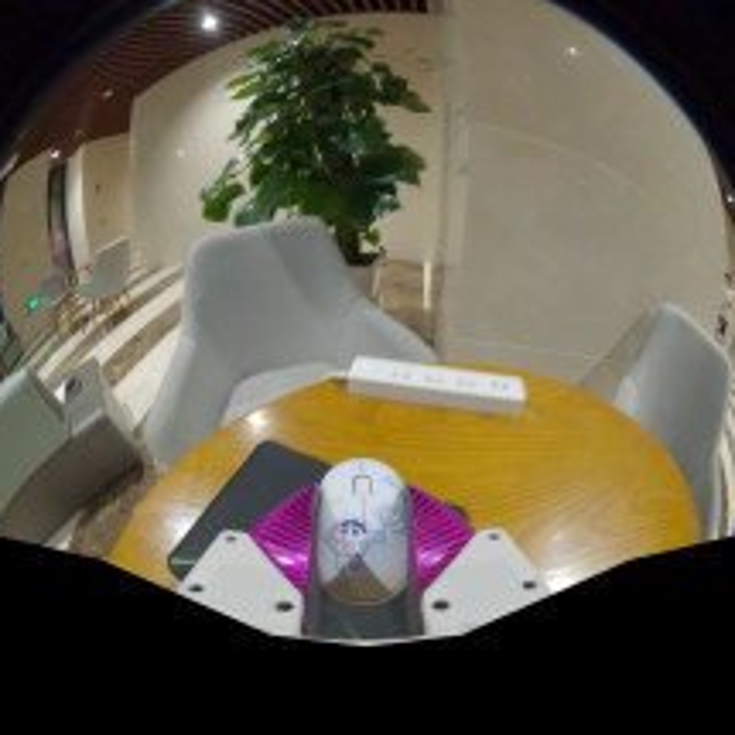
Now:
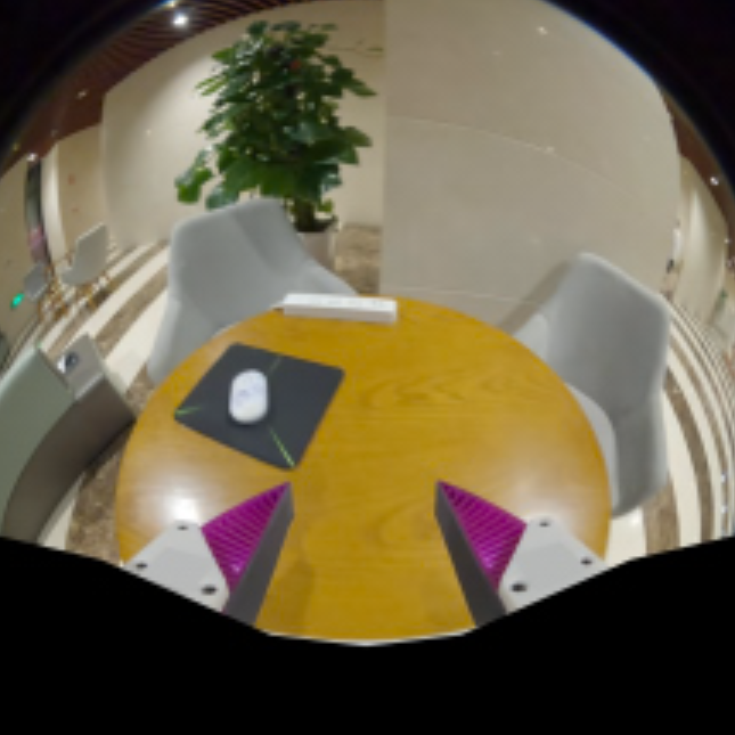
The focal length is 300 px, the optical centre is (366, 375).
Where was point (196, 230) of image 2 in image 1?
[219, 251]
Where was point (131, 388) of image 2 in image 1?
[141, 425]
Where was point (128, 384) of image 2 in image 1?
[137, 420]
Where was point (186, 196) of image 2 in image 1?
[212, 213]
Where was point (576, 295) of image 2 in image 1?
[661, 355]
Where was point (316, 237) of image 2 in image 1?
[363, 271]
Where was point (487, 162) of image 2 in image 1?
[582, 192]
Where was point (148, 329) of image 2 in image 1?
[166, 360]
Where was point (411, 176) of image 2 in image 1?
[501, 200]
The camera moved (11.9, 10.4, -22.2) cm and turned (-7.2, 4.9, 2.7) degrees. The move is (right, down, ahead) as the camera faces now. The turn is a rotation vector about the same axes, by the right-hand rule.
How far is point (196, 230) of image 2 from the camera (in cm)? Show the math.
Same point in image 1: (219, 251)
Lens distortion: too large to triangulate
Depth ≈ 90.7 cm
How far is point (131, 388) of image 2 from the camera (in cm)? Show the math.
Same point in image 1: (141, 425)
Lens distortion: too large to triangulate
Depth ≈ 148.1 cm
